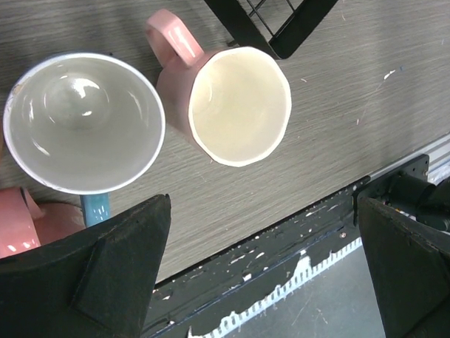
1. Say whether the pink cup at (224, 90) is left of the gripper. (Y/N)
Y
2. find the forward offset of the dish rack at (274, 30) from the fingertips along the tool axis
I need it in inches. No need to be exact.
9 in
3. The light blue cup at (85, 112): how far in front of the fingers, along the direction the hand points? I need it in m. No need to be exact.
0.12 m
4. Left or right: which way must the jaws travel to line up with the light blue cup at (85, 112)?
left
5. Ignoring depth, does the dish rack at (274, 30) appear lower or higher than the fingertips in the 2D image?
higher
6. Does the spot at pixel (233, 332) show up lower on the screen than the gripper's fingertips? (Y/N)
Y
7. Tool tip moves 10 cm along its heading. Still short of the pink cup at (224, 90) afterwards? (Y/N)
Y
